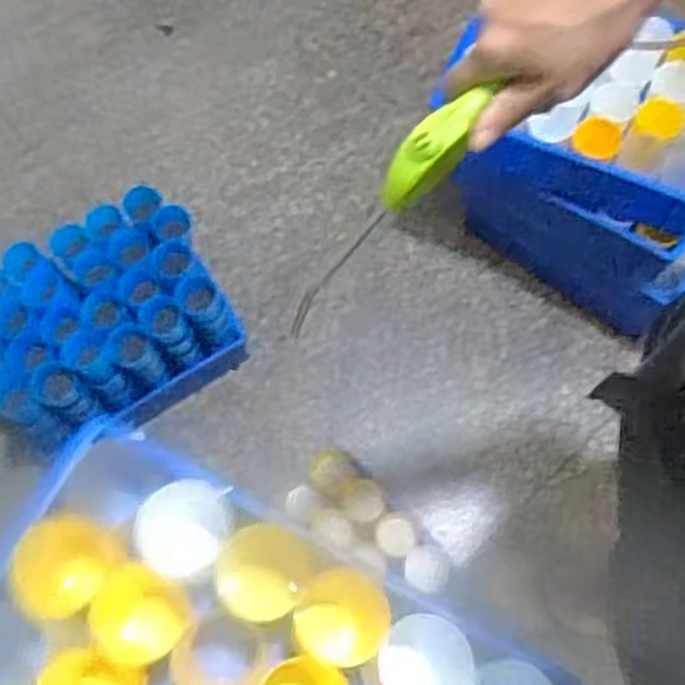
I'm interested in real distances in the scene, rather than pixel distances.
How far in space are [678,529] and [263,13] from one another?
1354 millimetres

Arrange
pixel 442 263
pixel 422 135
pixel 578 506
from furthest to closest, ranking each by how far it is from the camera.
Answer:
1. pixel 442 263
2. pixel 578 506
3. pixel 422 135

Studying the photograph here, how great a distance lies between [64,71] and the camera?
5.186ft

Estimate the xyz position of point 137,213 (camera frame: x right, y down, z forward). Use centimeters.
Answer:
(-31.8, -19.9, 121.0)

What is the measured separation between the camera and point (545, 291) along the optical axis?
142.4 centimetres

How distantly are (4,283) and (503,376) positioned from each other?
82.6cm

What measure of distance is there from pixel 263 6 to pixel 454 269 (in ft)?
2.329

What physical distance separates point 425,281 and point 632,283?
35.9 cm

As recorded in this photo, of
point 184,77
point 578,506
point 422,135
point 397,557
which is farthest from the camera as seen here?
point 184,77

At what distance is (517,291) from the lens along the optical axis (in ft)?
4.653

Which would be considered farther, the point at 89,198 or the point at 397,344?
the point at 89,198

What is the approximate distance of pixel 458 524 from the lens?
49.45 inches

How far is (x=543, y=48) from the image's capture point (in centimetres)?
40.4

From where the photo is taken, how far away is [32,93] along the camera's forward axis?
1.551 m

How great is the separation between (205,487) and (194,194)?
3.399ft

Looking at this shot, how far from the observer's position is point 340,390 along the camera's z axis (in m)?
1.372

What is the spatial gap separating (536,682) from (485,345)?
2.963 ft

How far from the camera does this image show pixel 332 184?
149.5 centimetres

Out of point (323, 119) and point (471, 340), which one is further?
point (323, 119)

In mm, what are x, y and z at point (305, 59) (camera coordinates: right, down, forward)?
(-75, -575, 1600)

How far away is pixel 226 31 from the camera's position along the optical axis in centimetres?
163.2

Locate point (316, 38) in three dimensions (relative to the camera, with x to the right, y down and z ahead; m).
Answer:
(-0.053, -0.623, 1.616)
